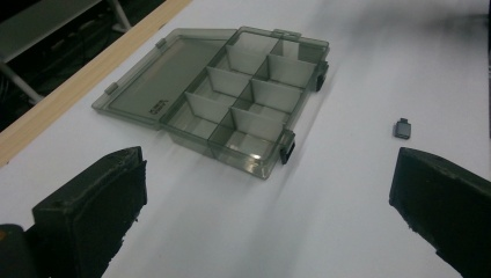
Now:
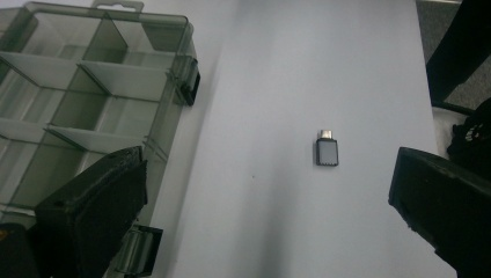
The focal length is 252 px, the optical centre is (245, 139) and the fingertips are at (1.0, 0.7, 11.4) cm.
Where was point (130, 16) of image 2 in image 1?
[293, 39]
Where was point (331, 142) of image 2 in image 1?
[407, 124]
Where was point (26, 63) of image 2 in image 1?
[234, 52]
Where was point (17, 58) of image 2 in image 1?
[231, 49]
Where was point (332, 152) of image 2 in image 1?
[407, 129]
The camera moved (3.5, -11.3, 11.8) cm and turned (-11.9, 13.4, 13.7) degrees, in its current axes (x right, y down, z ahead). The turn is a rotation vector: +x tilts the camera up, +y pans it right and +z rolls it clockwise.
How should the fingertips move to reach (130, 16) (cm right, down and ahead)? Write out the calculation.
In image 1: (293, 39)
Lens distortion: small
Corrected for the turn = (293, 39) rotated by (11.9, -13.4, -13.7) degrees = (201, -29)
Shift in x = 201 - 130 = 71 px
Pixels from centre = 201 - 245 = -44 px
Depth = (focal length * move right - pixels from centre * move ahead) / shift = (252 * 3.5 - (-44) * 11.8) / 71 = (882 - (-519.2)) / 71 = 1401.2 / 71 = 19.7 cm
Right of the camera = (x - centre x) * depth / focal length = (130 - 245) * 19.7 / 252 = -9.0 cm
Down from the camera = (y - centre y) * depth / focal length = (16 - 139) * 19.7 / 252 = -9.6 cm
From the fingertips = (right, down, depth) - fingertips = (-9.0, -9.6, 19.7) - (1.0, 0.7, 11.4) = (-10.0, -10.3, 8.3) cm
Would closing now pinch that exact spot? no
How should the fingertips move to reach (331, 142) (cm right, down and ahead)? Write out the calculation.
In image 1: (407, 124)
Lens distortion: small
Corrected for the turn = (407, 124) rotated by (11.9, -13.4, -13.7) degrees = (326, 46)
Shift in y = 46 - 142 = -96 px
Pixels from centre = 46 - 139 = -93 px
Depth = (focal length * move down - pixels from centre * move ahead) / shift = (252 * (-11.3) - (-93) * 11.8) / (-96) = (-2847.6 - (-1097.4)) / (-96) = -1750.2 / (-96) = 18.2 cm
Right of the camera = (x - centre x) * depth / focal length = (331 - 245) * 18.2 / 252 = 6.2 cm
Down from the camera = (y - centre y) * depth / focal length = (142 - 139) * 18.2 / 252 = 0.2 cm
From the fingertips = (right, down, depth) - fingertips = (6.2, 0.2, 18.2) - (1.0, 0.7, 11.4) = (5.2, -0.5, 6.8) cm
Would closing now pinch that exact spot? no
